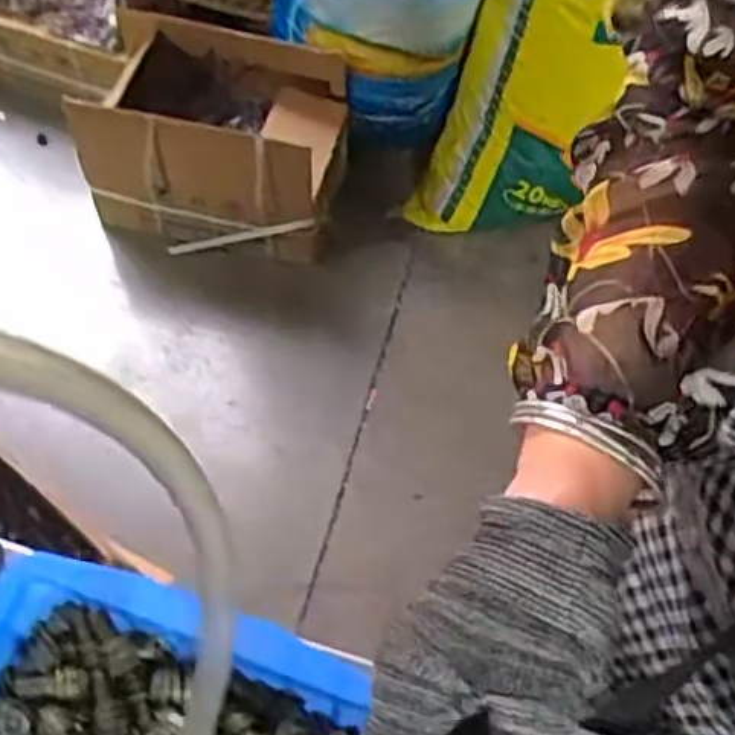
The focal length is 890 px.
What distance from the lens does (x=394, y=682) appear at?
28.5cm

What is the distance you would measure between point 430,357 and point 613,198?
1025 millimetres

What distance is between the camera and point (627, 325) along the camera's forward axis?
308 millimetres

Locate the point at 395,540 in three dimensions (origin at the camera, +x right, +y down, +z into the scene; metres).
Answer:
(0.040, 0.245, 1.261)

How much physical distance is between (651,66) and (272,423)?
3.678ft

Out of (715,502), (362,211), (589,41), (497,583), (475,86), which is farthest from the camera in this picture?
(362,211)

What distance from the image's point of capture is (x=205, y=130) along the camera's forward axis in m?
1.296

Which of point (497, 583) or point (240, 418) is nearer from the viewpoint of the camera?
point (497, 583)

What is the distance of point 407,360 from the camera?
1.354 metres

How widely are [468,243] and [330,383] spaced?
1.081ft

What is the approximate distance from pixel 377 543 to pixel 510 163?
2.020 feet

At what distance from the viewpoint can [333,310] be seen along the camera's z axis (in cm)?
146.2

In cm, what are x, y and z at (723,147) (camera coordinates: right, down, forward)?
(12.7, -7.8, 31.9)

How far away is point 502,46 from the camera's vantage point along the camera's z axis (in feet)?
4.248

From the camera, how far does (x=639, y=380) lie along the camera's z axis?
30.6cm

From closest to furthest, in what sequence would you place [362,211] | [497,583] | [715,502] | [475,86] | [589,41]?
[497,583], [715,502], [589,41], [475,86], [362,211]

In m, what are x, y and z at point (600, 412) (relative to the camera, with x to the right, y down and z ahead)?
(0.079, 0.015, 0.305)

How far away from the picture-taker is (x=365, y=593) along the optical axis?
47.92 inches

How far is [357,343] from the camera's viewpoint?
145.8 centimetres

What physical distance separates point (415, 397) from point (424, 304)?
0.193 meters

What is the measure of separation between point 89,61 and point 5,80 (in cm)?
25.3

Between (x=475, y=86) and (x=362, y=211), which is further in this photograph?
(x=362, y=211)

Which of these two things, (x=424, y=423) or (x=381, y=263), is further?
(x=381, y=263)
